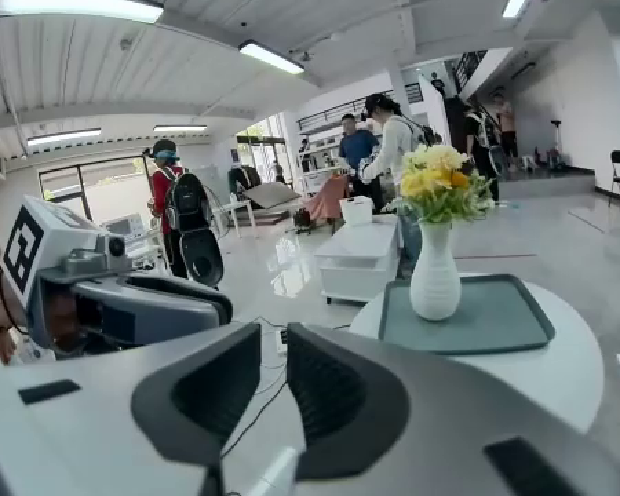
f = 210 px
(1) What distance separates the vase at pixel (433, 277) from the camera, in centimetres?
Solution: I'd estimate 37.7 cm.
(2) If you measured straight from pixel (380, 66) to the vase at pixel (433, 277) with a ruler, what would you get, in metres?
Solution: approx 4.134 m
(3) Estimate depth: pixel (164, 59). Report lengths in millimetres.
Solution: I'd say 1509 mm.
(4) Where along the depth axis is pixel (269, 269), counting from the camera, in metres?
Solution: Depth: 2.463 m.
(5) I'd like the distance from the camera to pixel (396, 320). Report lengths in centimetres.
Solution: It's about 43.4 cm away.
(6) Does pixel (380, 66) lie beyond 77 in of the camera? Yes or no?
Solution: yes
